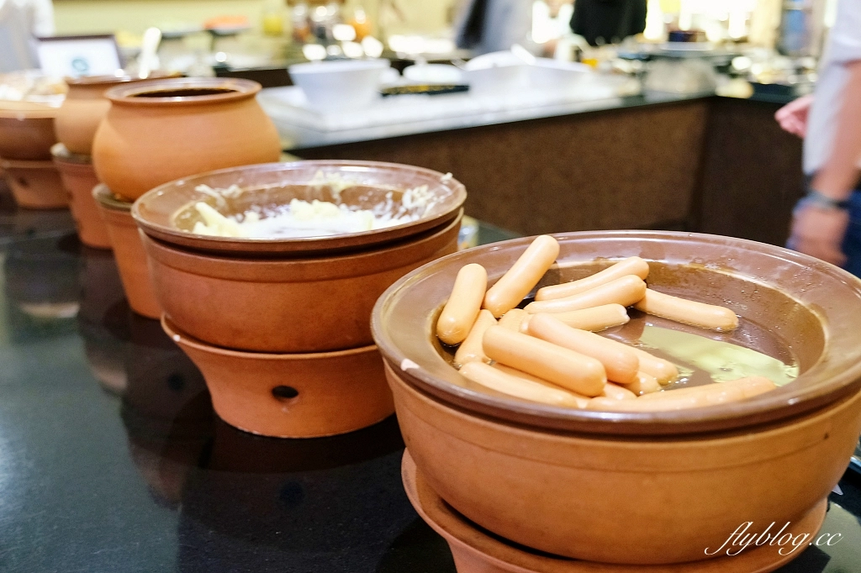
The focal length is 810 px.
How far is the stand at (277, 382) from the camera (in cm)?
96.4
